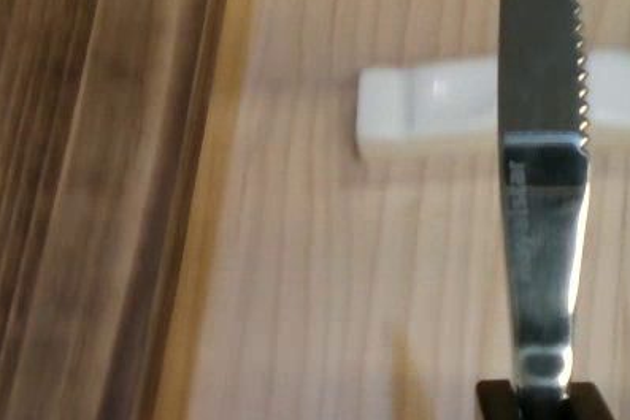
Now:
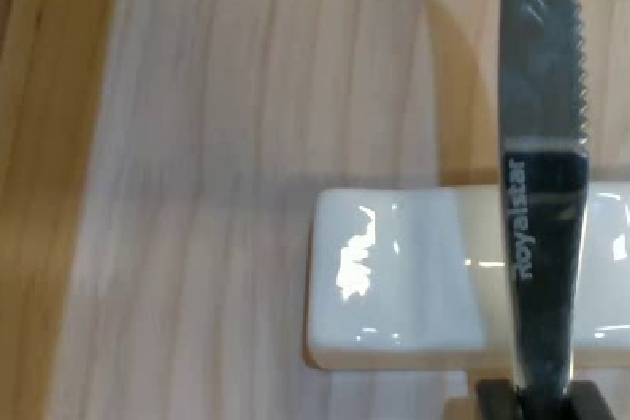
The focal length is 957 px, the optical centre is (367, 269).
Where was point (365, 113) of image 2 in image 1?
[384, 41]
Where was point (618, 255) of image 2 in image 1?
hidden
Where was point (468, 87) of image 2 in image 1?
[437, 26]
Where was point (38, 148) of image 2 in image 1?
[216, 66]
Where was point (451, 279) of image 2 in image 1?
[425, 106]
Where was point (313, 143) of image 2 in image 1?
[357, 57]
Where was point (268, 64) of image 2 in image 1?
[334, 20]
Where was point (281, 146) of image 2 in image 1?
[341, 59]
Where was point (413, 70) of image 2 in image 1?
[409, 19]
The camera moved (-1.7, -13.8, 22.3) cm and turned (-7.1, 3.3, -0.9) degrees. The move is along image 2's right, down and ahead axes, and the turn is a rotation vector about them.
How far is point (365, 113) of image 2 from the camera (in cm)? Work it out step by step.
Match in image 1: (384, 41)
Lens distortion: small
Without the rotation = (384, 41) rotated by (7.1, -3.3, 0.9) degrees = (333, -89)
Shift in y = -89 - 113 = -202 px
Pixels from centre = -89 - 269 = -358 px
Depth = (focal length · move down - pixels from centre · move ahead) / shift = (957 · (-13.8) - (-358) · 22.3) / (-202) = (-13206.6 - (-7983.4)) / (-202) = -5223.2 / (-202) = 25.9 cm
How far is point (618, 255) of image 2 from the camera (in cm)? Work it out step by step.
Match in image 1: hidden, so can't triangulate
Depth ≈ 22.3 cm
